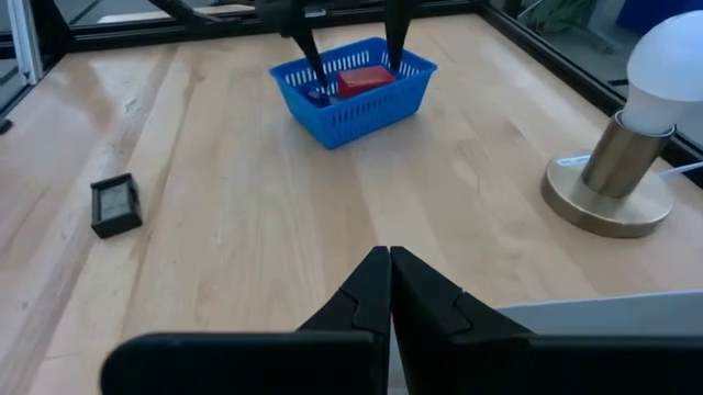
Taking the spot at pixel (433,311) as the reference, the spot at pixel (270,212) is farther away by 25.0 cm.
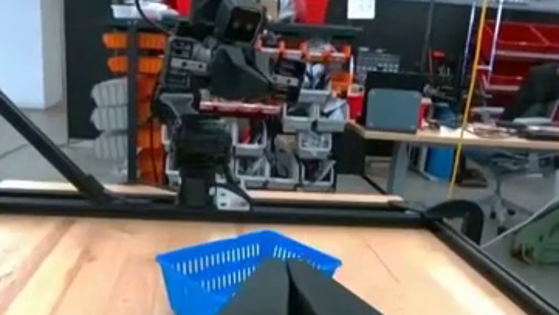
Taking the spot at pixel (79,171) as the reference, the spot at pixel (364,19) is farther away by 304.3 cm.
